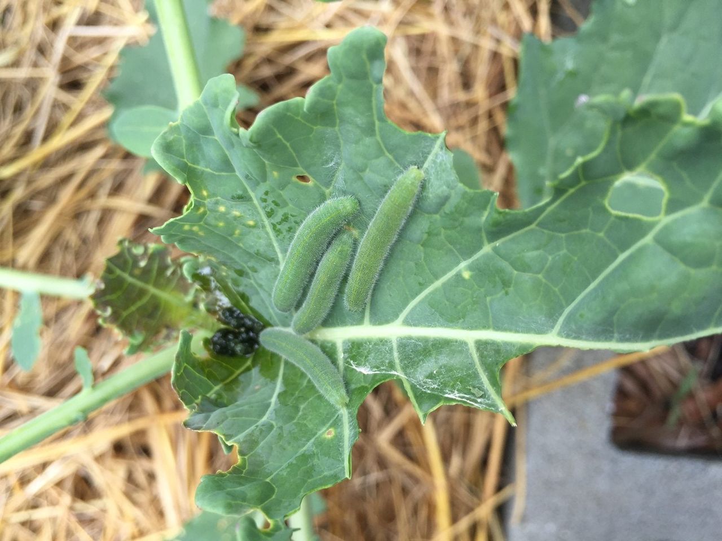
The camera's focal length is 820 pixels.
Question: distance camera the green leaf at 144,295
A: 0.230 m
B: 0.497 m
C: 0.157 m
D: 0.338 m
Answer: C

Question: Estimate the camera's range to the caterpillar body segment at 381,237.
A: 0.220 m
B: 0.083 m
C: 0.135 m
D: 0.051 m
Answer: C

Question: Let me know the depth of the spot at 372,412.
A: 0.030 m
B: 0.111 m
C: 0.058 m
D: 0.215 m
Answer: D

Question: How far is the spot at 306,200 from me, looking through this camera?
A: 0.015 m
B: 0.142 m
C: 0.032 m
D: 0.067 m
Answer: B

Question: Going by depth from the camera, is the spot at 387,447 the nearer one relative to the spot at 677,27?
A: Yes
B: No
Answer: B

